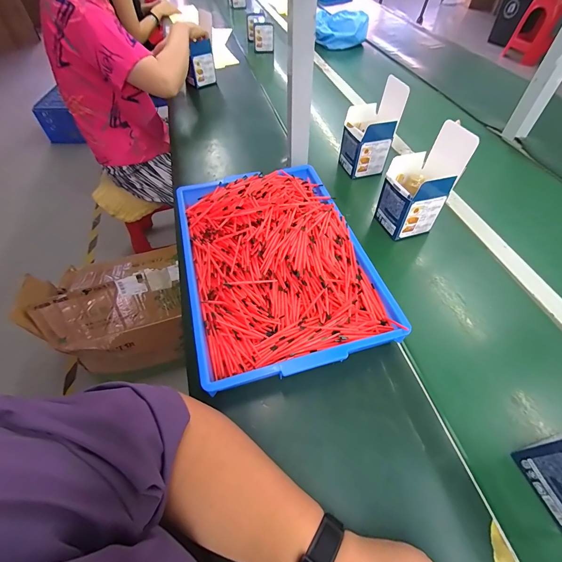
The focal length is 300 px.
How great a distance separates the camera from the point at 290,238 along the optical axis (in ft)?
1.608

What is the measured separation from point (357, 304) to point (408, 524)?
25.9cm

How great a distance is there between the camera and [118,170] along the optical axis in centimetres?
105.5

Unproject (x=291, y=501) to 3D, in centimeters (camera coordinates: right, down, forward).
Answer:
(0.9, 20.4, 27.7)

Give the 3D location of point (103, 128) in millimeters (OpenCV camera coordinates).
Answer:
(-597, -515, 1009)

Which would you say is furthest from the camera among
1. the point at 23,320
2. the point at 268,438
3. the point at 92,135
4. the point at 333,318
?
the point at 92,135

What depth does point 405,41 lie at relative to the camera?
130.5 cm

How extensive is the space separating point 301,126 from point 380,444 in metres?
0.589

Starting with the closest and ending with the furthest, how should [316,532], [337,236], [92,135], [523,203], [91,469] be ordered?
[91,469] < [316,532] < [337,236] < [523,203] < [92,135]

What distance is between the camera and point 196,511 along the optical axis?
10.83 inches

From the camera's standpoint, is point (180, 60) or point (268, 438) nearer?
point (268, 438)

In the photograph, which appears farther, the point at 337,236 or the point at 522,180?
the point at 522,180

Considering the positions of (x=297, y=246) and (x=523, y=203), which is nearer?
(x=297, y=246)

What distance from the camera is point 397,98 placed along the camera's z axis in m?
0.618

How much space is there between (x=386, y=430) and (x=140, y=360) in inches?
33.48

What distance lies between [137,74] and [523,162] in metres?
1.015

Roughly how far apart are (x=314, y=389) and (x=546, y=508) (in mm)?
276

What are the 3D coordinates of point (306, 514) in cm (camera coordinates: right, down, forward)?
(2.3, 21.2, 27.1)

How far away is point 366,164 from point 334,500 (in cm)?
64.4

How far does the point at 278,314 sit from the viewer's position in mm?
456

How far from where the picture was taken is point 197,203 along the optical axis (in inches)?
23.53

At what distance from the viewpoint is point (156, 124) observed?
1.069m

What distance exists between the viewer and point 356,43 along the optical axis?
128.3cm
